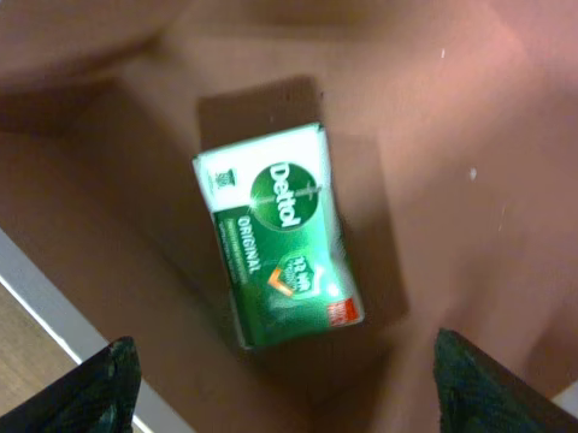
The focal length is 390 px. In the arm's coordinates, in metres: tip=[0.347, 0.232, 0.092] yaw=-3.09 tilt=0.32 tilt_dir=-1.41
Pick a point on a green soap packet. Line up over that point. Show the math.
Green soap packet: pixel (276, 235)
Where the gripper would land: (278, 280)
Error right in the picture ≈ -0.001 m
Error up in the picture ≈ 0.019 m
Picture right, in the arm's axes = (cos(yaw), sin(yaw)) = (cos(-3.09), sin(-3.09)) = (-0.999, -0.052)
Picture up, in the arm's axes = (-sin(yaw), cos(yaw)) = (0.052, -0.999)
Move = error right × picture right + error up × picture up = -0.001 × (-0.999, -0.052) + 0.019 × (0.052, -0.999) = (0.002, -0.019) m
Goal = tip + move = (0.347, 0.232) + (0.002, -0.019) = (0.349, 0.213) m
Distance to move = √(0.002² + (-0.019)²) = 0.019 m
Lined up before moving (within 0.02 m)? 0.019 < 0.02, so yes
